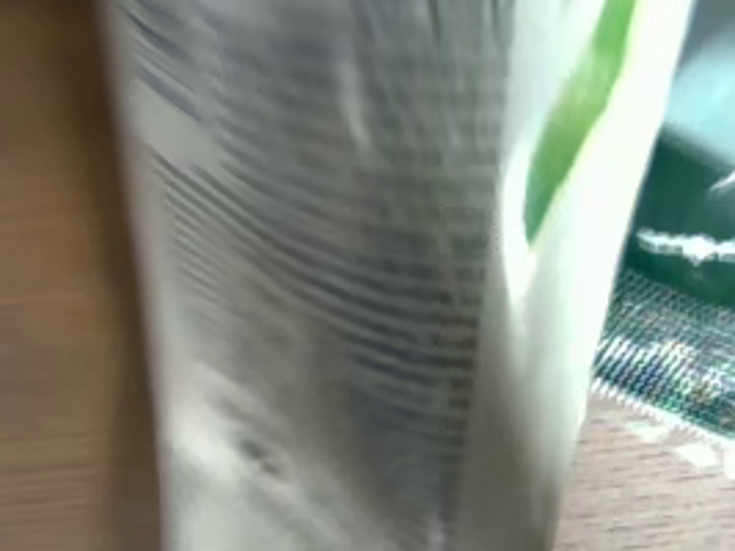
Prompt: Which sits closer to the camera, the surface at [648, 406] or the surface at [653, 64], in this frame?
Response: The surface at [653, 64]

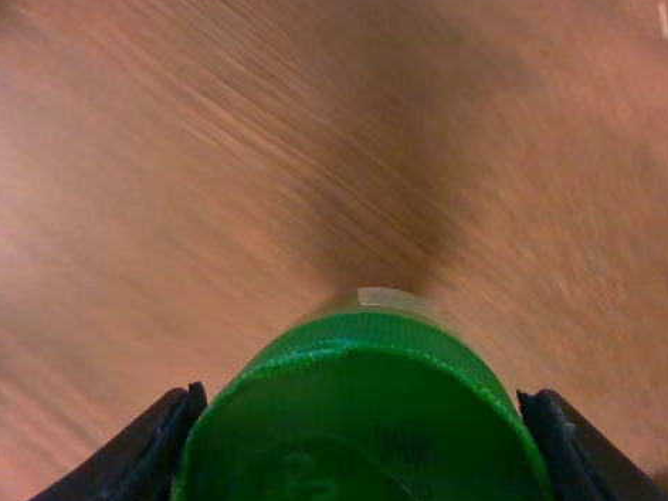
Prompt: Which sits closer to the camera, the surface at [170, 450] or the surface at [206, 312], in this frame?
Response: The surface at [170, 450]

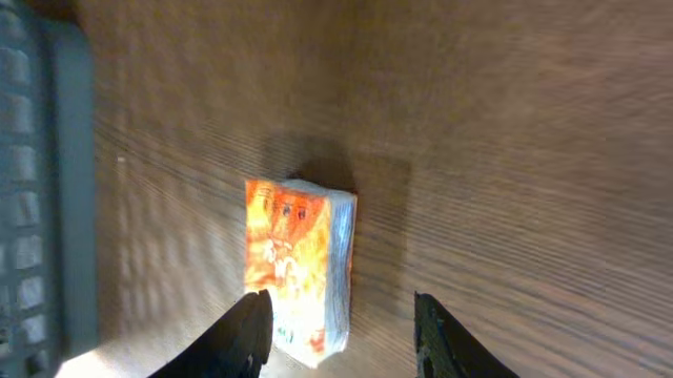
Prompt: Which sits closer to the camera, the surface at [430, 154] or the surface at [359, 204], in this frame?
Response: The surface at [430, 154]

